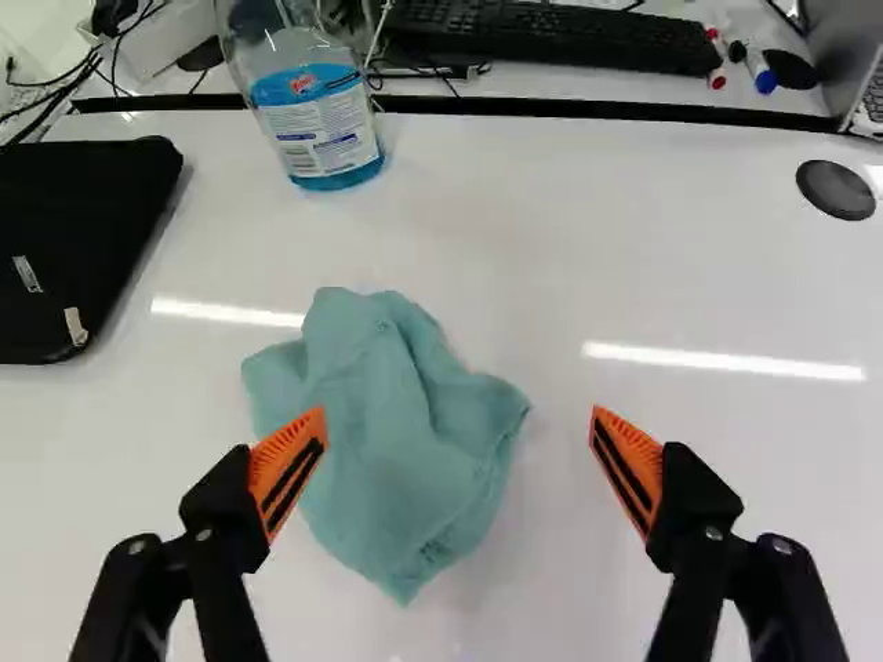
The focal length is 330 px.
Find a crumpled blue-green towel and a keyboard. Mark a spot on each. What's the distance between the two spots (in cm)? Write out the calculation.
Crumpled blue-green towel: pixel (393, 457), depth ≈ 21.0 cm
Keyboard: pixel (552, 33), depth ≈ 42.1 cm
Offset in the image plane ≈ 50.3 cm
Depth offset = 42.1 − 21.0 = 21.1 cm
Distance = √(offset in the image plane² + depth offset²) = √(50.3² + 21.1²) = 54.5 cm
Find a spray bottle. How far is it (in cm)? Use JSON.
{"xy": [324, 116], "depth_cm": 29.9}
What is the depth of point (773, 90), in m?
0.41
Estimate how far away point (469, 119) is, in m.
0.41
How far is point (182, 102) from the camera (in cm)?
43.3
